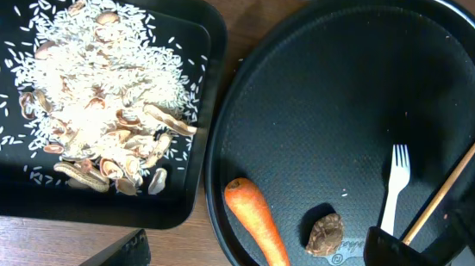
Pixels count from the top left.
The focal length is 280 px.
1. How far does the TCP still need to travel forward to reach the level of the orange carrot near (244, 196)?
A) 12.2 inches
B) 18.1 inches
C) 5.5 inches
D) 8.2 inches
C
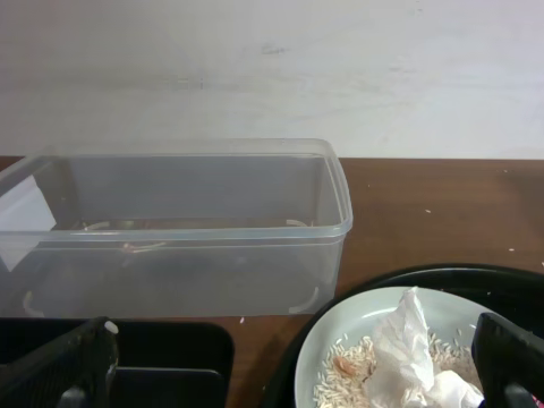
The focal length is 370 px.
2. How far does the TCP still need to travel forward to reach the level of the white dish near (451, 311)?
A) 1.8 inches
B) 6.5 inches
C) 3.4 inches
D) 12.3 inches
B
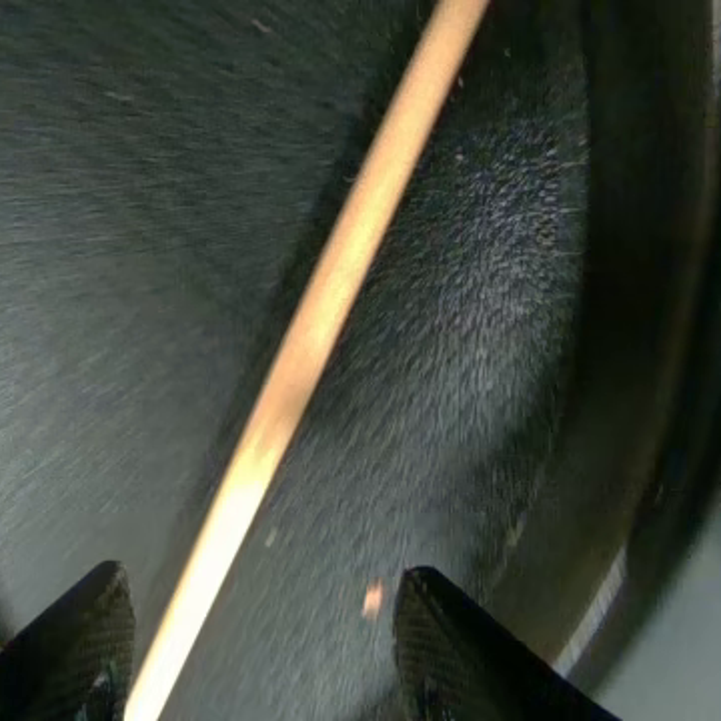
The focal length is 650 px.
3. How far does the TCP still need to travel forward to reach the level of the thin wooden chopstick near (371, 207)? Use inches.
0.9 inches
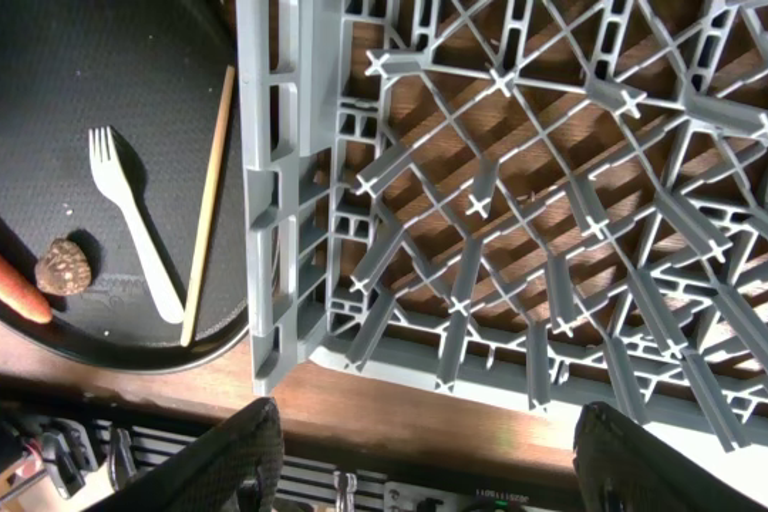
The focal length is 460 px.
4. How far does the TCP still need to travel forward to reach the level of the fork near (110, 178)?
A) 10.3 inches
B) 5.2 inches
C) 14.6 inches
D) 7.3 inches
A
